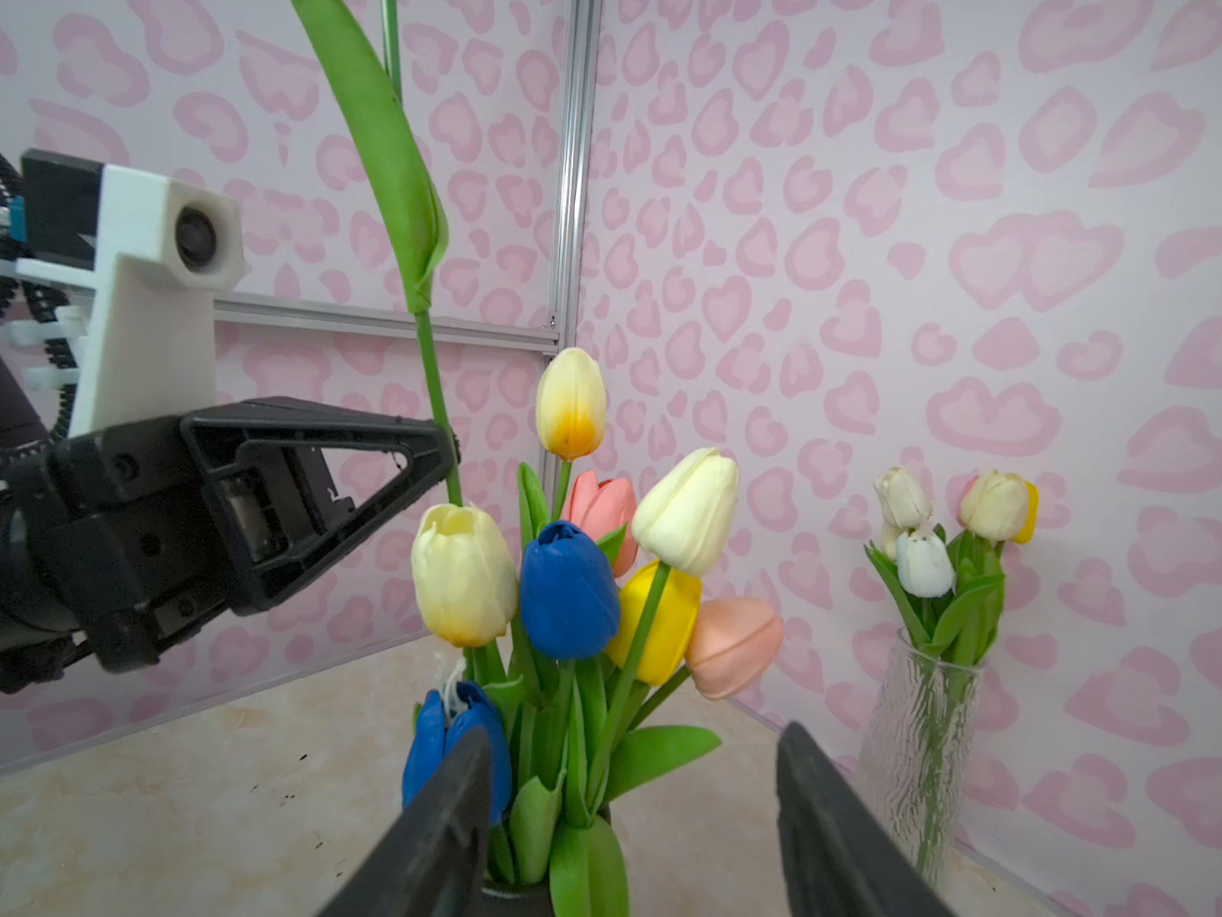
Input: Hit the leaf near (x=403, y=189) from its right side, as seen in the image: would it move toward the picture's middle?
Output: No
Input: Sorting detections by x descending, would the leaf come after or before an object sitting exactly at the image centre?
Output: After
